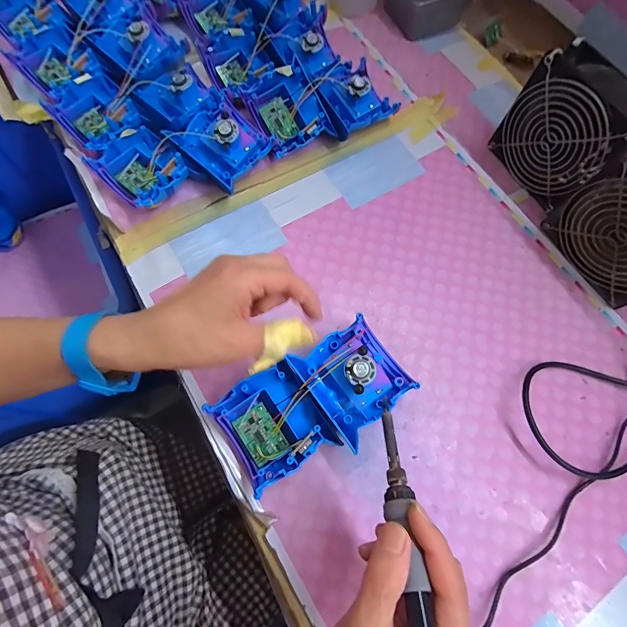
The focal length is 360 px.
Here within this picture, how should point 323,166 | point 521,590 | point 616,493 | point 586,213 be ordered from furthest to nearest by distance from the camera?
point 323,166, point 586,213, point 616,493, point 521,590

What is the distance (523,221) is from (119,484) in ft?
1.719

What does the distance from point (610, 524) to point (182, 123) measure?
553 millimetres

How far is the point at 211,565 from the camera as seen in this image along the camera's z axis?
0.418 meters

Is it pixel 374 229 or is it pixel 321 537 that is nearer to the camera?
pixel 321 537

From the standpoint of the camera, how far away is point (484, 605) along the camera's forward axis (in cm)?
28.0

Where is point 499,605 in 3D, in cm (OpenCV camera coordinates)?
(14.3, 22.4, 27.6)

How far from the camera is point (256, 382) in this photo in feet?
1.002

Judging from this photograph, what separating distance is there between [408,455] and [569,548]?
0.149 m

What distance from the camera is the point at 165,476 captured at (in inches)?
17.56

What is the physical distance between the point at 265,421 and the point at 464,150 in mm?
395

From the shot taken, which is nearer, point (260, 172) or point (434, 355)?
point (434, 355)

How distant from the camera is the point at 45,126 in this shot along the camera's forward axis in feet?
1.496

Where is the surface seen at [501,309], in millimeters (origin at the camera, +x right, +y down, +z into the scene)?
(195, -4, 373)

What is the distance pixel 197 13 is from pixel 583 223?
508 mm

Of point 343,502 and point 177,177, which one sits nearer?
point 343,502

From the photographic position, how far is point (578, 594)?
0.291 m

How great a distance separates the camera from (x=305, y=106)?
40.9 cm

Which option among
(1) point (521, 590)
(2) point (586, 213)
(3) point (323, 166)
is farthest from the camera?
(3) point (323, 166)

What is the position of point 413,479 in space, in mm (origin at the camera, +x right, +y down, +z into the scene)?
(86, 143, 310)

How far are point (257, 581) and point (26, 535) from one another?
0.937 feet

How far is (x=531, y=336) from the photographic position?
1.186 ft

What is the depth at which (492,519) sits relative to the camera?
304 millimetres
